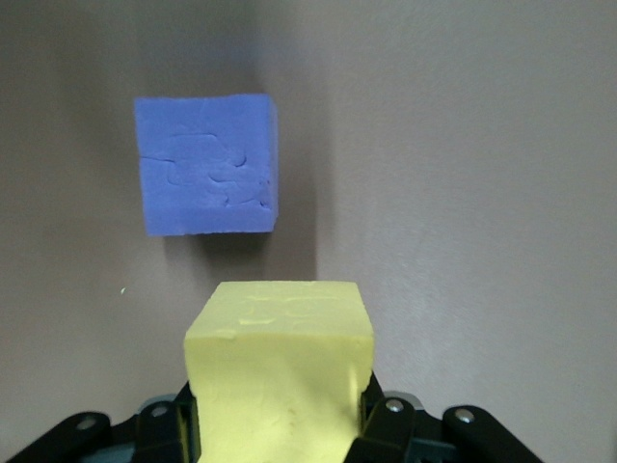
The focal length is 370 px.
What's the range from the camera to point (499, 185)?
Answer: about 22.3 cm
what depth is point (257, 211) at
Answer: about 16.9 cm
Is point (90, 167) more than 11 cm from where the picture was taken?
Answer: yep
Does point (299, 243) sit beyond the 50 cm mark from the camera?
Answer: nope
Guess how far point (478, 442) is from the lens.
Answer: about 9.5 cm
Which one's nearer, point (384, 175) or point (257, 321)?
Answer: point (257, 321)
